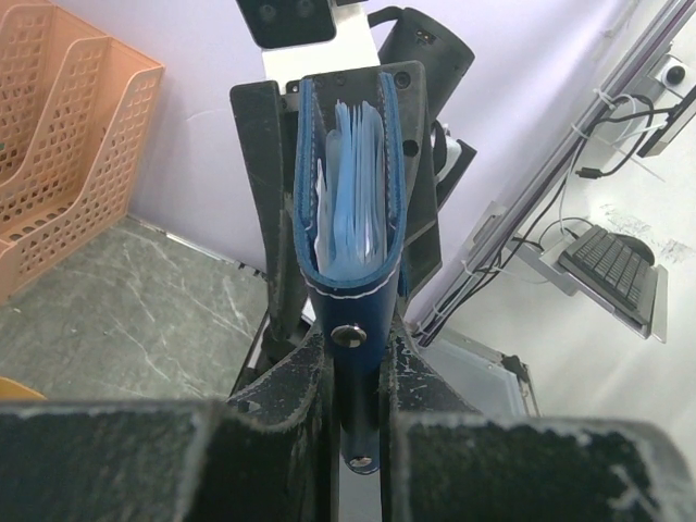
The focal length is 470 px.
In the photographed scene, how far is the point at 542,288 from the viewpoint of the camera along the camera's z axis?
1.08 m

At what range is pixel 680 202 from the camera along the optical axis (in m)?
0.95

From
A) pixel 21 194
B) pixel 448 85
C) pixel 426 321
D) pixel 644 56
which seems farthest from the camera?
pixel 426 321

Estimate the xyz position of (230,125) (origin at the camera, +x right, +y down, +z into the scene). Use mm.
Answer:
(-191, -222, 787)

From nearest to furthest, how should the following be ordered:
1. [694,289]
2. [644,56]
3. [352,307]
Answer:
1. [352,307]
2. [644,56]
3. [694,289]

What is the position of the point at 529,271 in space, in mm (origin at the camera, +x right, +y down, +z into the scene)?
(427, 24, 1073)

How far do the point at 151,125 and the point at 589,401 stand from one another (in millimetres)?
1270

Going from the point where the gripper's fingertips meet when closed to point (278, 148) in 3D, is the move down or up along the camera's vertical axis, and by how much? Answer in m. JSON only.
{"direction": "up", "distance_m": 0.068}

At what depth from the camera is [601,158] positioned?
2.292 ft

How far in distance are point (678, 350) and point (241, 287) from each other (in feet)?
3.71

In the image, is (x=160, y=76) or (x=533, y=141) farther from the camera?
(x=533, y=141)

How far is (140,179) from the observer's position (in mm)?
860

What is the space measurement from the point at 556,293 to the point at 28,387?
1.01 meters

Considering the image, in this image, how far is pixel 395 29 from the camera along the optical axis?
0.29 metres

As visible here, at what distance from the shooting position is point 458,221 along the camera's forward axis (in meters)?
0.88

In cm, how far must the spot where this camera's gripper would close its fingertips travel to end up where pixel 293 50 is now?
15.1

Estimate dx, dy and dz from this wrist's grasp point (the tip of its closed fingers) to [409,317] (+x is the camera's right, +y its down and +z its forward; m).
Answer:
(0.120, 0.095, 0.800)

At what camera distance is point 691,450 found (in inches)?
52.74

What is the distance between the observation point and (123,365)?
614mm

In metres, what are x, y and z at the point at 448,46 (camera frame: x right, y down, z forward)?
(0.061, -0.129, 0.278)

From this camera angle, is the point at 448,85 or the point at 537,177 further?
the point at 537,177

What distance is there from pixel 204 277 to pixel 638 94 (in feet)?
2.37

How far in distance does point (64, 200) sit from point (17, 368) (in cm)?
32.5

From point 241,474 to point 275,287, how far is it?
0.487ft

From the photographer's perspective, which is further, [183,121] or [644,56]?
[183,121]

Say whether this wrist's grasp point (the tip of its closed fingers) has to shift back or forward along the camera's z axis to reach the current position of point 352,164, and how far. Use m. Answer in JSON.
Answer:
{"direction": "back", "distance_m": 0.045}

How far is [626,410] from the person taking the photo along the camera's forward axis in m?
1.28
